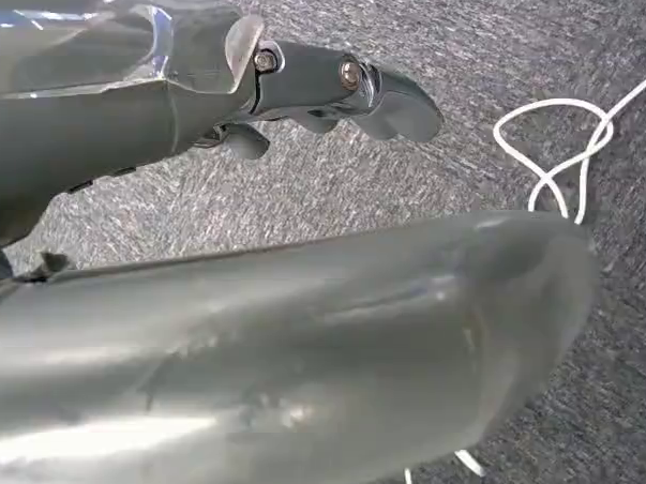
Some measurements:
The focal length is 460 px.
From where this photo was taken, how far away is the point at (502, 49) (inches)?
Roughly 25.4 inches

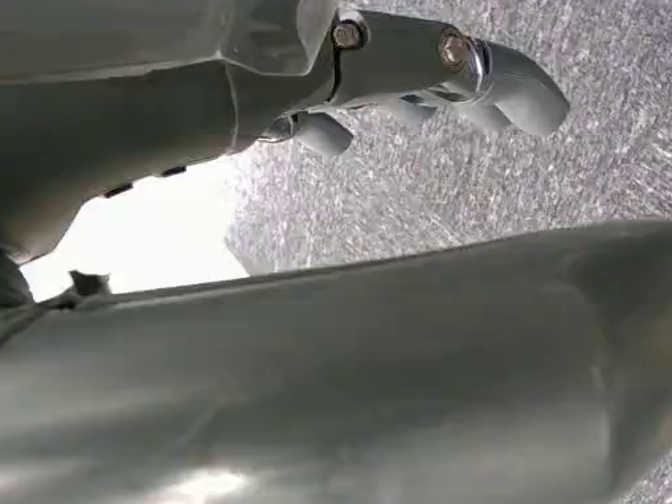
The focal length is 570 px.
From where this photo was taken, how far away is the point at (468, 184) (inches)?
Roughly 33.3 inches

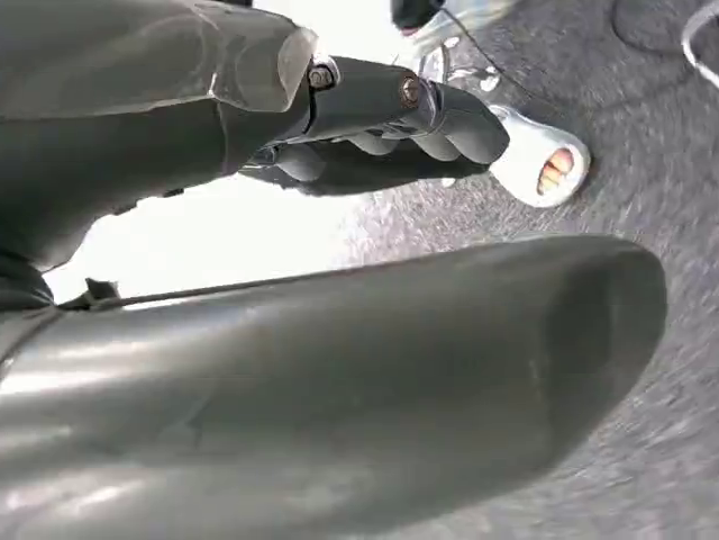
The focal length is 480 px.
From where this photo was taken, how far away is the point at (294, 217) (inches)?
Roughly 69.7 inches

